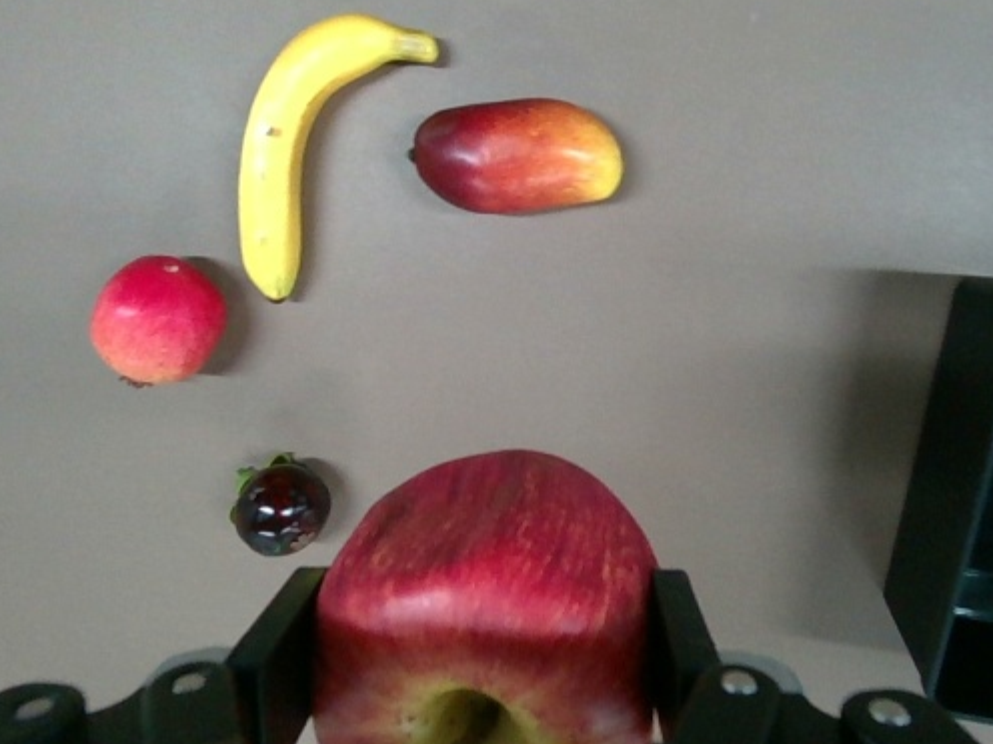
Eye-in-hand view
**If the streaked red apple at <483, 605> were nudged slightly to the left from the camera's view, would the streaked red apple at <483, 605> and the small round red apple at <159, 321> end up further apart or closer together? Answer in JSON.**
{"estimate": "closer together"}

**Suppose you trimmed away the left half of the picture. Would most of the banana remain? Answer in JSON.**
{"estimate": "no"}

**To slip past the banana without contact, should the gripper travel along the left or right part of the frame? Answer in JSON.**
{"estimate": "right"}

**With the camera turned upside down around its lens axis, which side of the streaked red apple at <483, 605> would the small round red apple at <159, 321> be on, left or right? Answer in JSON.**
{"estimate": "right"}

